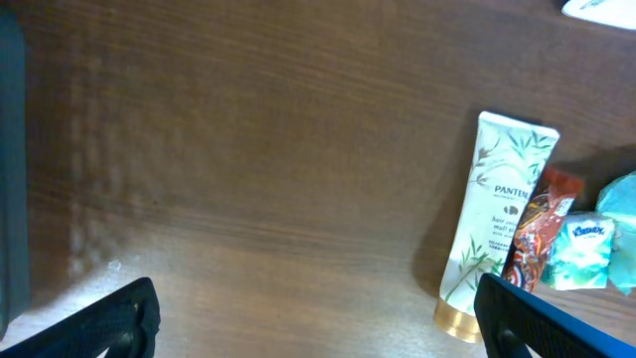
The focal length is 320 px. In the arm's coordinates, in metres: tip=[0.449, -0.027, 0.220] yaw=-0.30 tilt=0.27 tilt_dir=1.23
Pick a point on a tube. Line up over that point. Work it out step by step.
Tube: at (515, 143)
Spot straight below the gripper: (316, 169)
Gap right in the image ≈ 0.183 m
Gap up in the image ≈ 0.030 m
Image right, in the arm's axes = (cos(yaw), sin(yaw)) = (cos(-0.30), sin(-0.30)) = (0.955, -0.296)
Image up, in the arm's axes = (-sin(yaw), cos(yaw)) = (0.296, 0.955)
Move = gap right × image right + gap up × image up = 0.183 × (0.955, -0.296) + 0.030 × (0.296, 0.955) = (0.184, -0.026) m
Goal = tip + move = (0.449, -0.027) + (0.184, -0.026) = (0.633, -0.053) m
Length of the move = √(0.184² + (-0.026)²) = 0.186 m
Already lined up (within 0.02 m)? 0.186 ≥ 0.02, so no
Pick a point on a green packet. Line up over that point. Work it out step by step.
Green packet: at (574, 271)
Spot straight below the gripper: (316, 169)
Gap right in the image ≈ 0.255 m
Gap up in the image ≈ -0.095 m
Image right, in the arm's axes = (cos(yaw), sin(yaw)) = (cos(-0.30), sin(-0.30)) = (0.955, -0.296)
Image up, in the arm's axes = (-sin(yaw), cos(yaw)) = (0.296, 0.955)
Move = gap right × image right + gap up × image up = 0.255 × (0.955, -0.296) + (-0.095) × (0.296, 0.955) = (0.215, -0.166) m
Goal = tip + move = (0.449, -0.027) + (0.215, -0.166) = (0.664, -0.193) m
Length of the move = √(0.215² + (-0.166)²) = 0.272 m
Already lined up (within 0.02 m)? 0.272 ≥ 0.02, so no
